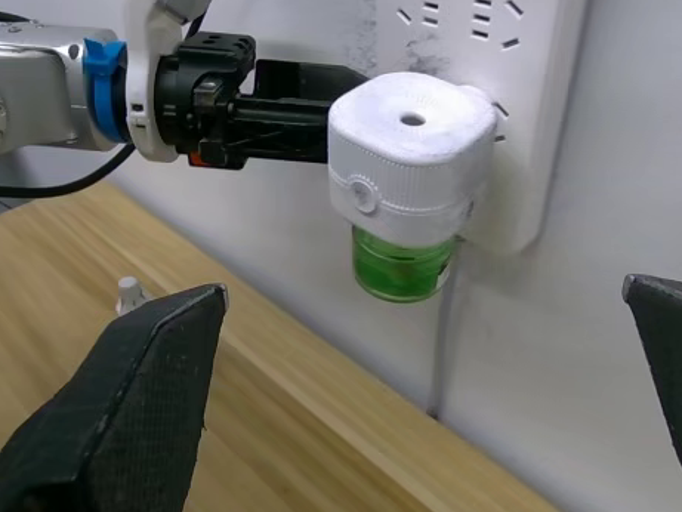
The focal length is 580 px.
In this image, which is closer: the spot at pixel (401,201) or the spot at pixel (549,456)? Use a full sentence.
Measured from the camera, the closer of the spot at pixel (401,201) and the spot at pixel (549,456) is the spot at pixel (401,201).
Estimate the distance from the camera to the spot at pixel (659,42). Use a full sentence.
The estimated depth of the spot at pixel (659,42) from the camera is 0.200 m.
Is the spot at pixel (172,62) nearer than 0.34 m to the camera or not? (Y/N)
Y
